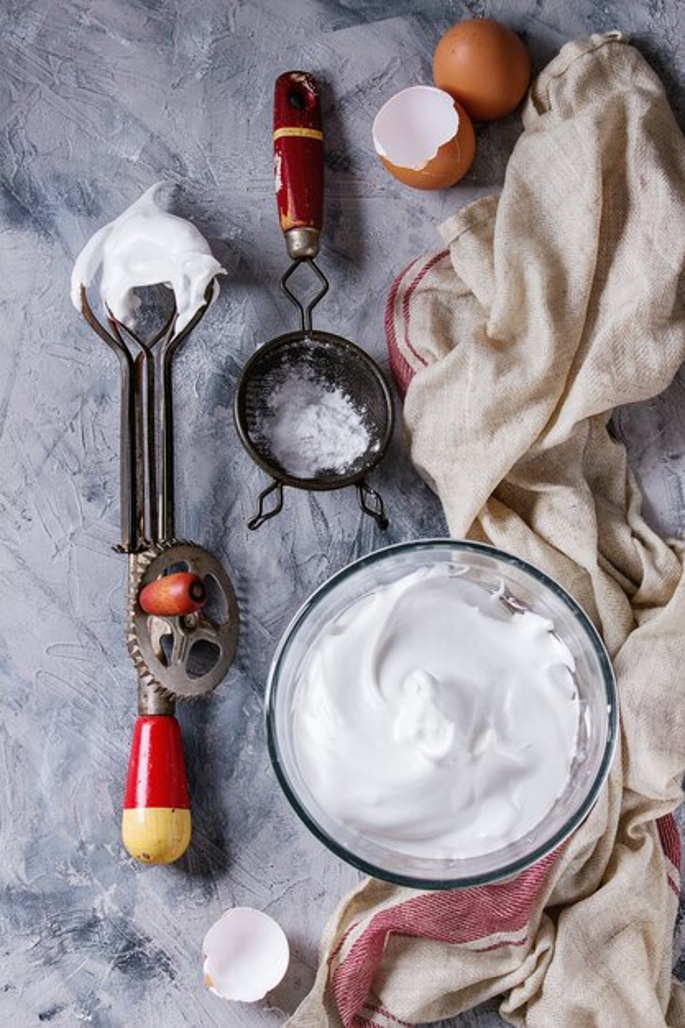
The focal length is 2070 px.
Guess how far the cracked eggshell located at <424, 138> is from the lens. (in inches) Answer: 39.1 in
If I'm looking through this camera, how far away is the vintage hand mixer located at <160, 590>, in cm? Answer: 94.2 cm
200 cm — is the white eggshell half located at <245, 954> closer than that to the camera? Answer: yes
